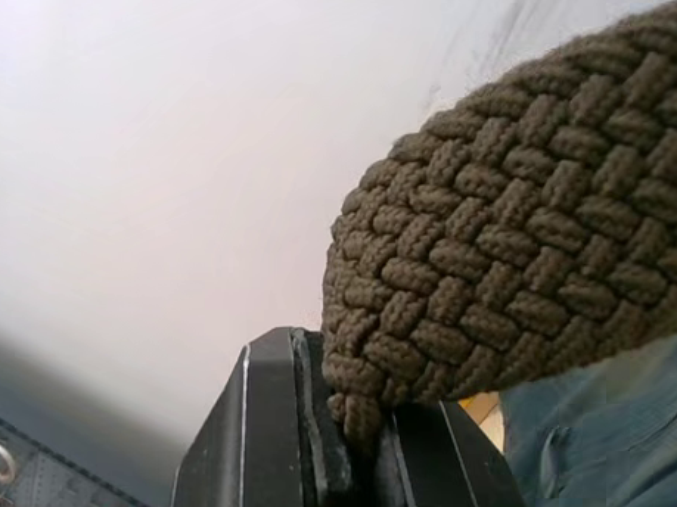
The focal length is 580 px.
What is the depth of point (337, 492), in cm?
6.1
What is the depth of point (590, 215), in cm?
6.4
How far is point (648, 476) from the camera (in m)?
0.31
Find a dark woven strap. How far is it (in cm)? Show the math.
Location: (573, 215)
Edges: (507, 76), (610, 354)
Size in pixels = sqrt((610 - 507)^2 + (354 - 76)^2) = 296 px
Actual size: about 3.5 cm
Depth = focal length * actual size / size in pixels = 580 * 3.5 / 296 = 6.9 cm
